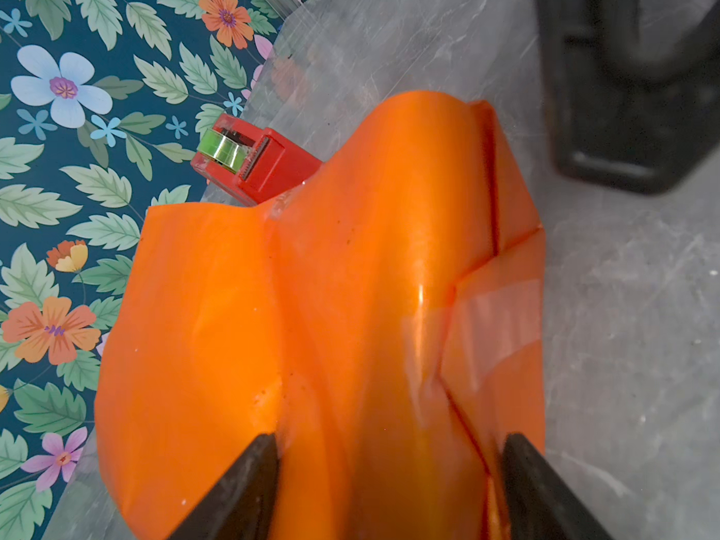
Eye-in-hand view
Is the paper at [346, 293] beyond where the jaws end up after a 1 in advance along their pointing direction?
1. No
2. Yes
1
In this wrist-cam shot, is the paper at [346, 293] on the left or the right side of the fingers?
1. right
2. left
2
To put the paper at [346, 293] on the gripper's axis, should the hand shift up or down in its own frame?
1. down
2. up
2
